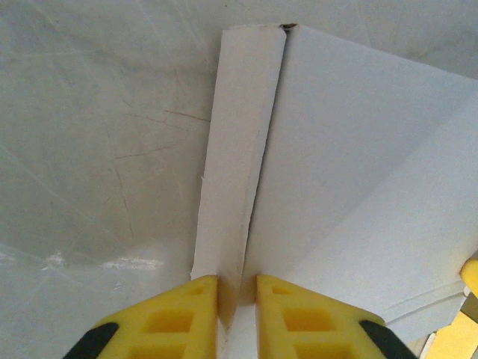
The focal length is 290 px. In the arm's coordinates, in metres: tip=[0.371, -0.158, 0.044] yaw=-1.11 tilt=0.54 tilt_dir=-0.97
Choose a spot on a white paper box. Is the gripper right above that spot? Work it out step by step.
White paper box: pixel (358, 149)
Going straight down, the gripper lands at: (237, 291)
Error right in the picture ≈ 0.037 m
Error up in the picture ≈ 0.043 m
Picture right, in the arm's axes = (cos(yaw), sin(yaw)) = (cos(-1.11), sin(-1.11)) = (0.445, -0.896)
Picture up, in the arm's axes = (-sin(yaw), cos(yaw)) = (0.896, 0.445)
Move = error right × picture right + error up × picture up = 0.037 × (0.445, -0.896) + 0.043 × (0.896, 0.445) = (0.055, -0.014) m
New position = tip + move = (0.371, -0.158) + (0.055, -0.014) = (0.426, -0.172) m
Length of the move = √(0.055² + (-0.014)²) = 0.057 m
Lined up (within 0.02 m)? 0.057 ≥ 0.02, so no
